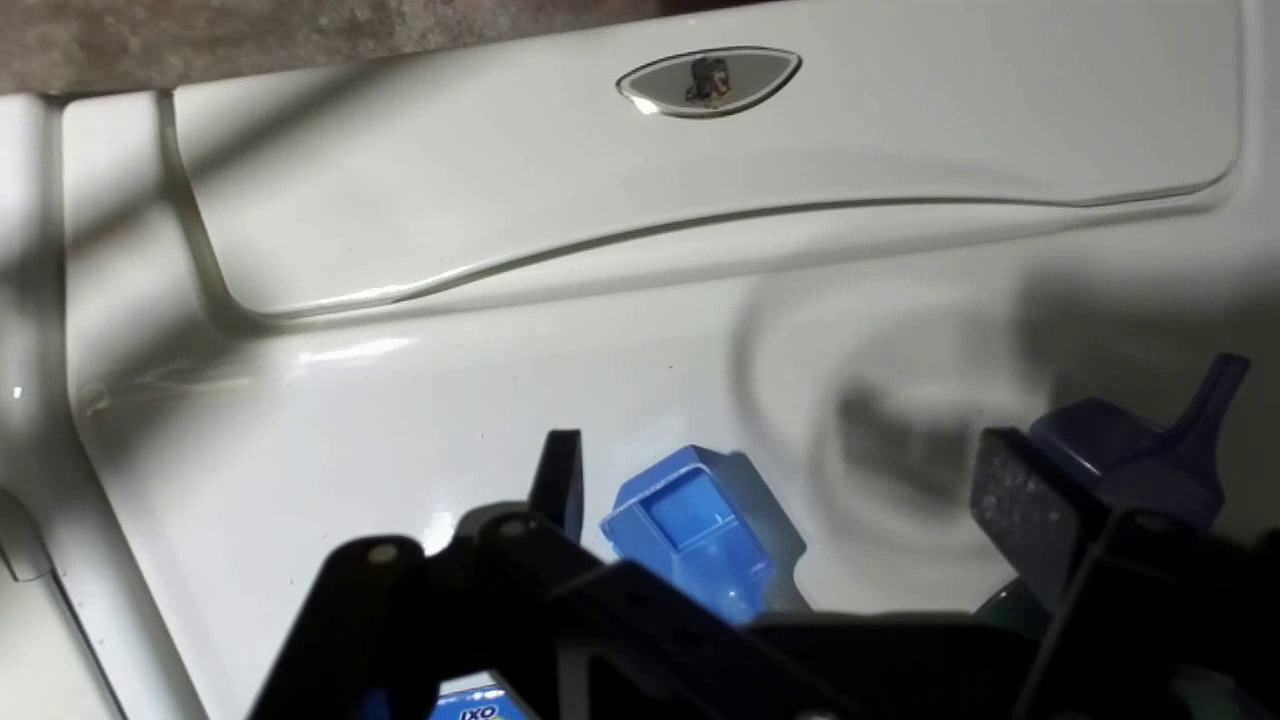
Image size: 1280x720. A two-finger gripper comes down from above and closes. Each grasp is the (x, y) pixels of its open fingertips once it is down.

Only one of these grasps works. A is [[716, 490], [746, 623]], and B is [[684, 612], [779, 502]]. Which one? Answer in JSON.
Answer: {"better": "B", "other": "slips"}

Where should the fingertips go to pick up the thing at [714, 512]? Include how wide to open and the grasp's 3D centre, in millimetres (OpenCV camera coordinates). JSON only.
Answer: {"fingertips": [[643, 458], [776, 552]], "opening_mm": 89, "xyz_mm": [35, 75, 388]}

